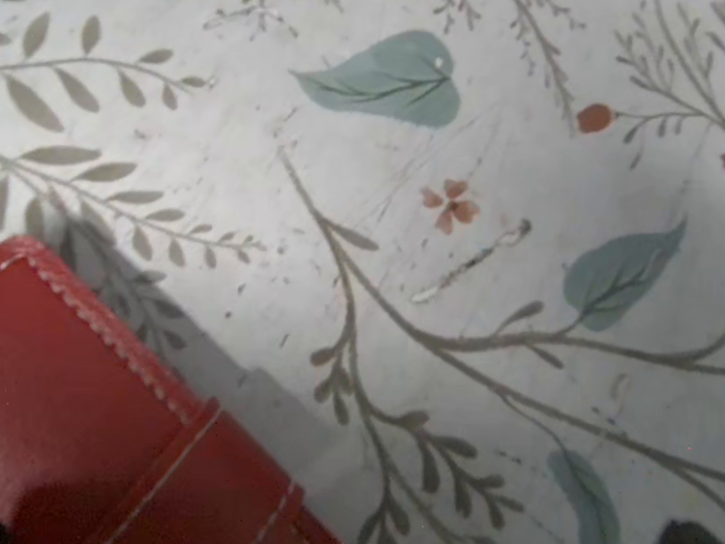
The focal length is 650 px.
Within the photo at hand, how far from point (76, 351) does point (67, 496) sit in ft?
0.065

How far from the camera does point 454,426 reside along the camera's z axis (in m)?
0.129

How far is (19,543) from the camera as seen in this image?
0.099 m

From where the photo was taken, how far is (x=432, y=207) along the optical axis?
0.131 m

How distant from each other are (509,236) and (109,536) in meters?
0.086

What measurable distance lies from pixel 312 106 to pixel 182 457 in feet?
0.210

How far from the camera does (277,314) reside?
12.3 cm

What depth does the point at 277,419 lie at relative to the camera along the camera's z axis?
12.2cm

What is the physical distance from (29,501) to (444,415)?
0.234ft

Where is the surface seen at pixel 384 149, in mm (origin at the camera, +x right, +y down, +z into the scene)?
(4, -23, 129)

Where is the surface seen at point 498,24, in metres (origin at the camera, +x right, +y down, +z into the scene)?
(0.029, -0.050, 0.136)

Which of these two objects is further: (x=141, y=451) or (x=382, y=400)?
(x=382, y=400)

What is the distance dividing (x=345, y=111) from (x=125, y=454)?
0.069 meters

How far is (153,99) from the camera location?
12.0 cm

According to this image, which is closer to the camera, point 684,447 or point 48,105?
point 48,105

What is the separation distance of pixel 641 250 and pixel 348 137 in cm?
6.6

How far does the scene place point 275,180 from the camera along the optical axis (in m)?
0.124

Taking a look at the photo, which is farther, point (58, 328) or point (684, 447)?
point (684, 447)

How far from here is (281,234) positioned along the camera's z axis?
0.124 meters

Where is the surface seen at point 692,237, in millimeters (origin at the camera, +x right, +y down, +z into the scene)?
(70, -8, 143)

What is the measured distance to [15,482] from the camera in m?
0.100
